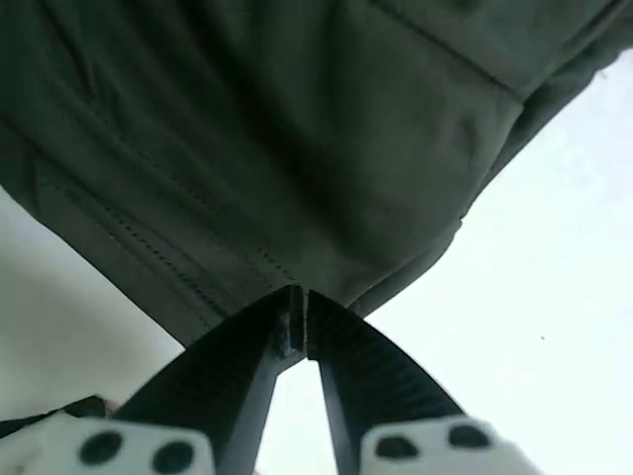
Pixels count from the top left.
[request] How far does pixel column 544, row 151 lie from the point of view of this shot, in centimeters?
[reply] 13.1 centimeters
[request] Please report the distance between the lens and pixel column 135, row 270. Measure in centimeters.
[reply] 14.1 centimeters
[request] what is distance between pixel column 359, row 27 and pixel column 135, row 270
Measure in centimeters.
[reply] 9.7 centimeters
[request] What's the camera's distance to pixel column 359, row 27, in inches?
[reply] 4.0 inches
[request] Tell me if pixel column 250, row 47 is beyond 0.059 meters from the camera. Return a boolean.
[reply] true
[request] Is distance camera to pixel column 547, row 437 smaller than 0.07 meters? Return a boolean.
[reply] false
